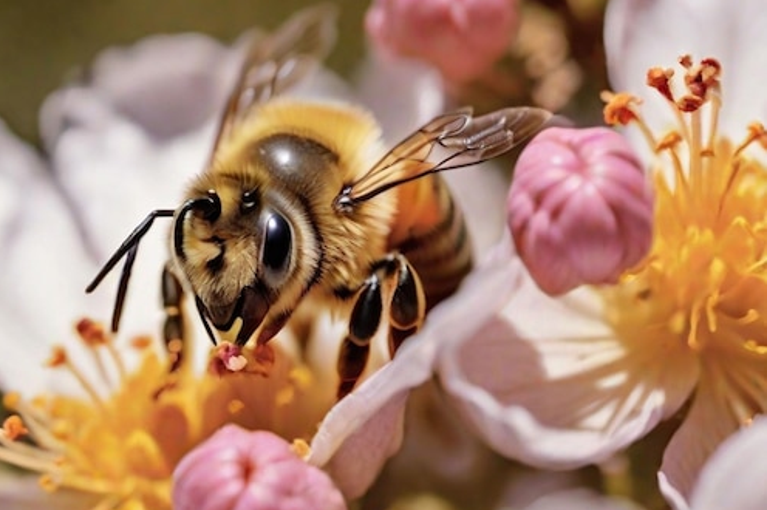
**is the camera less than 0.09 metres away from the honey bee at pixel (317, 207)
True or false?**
True.

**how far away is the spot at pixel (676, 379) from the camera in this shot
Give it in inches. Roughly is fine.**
The camera is 3 inches from the spot at pixel (676, 379).

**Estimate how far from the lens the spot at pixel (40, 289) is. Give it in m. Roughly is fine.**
0.08 metres.

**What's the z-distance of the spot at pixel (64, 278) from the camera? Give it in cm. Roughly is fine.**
Approximately 8 centimetres.

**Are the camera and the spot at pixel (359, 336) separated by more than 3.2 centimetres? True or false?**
True.

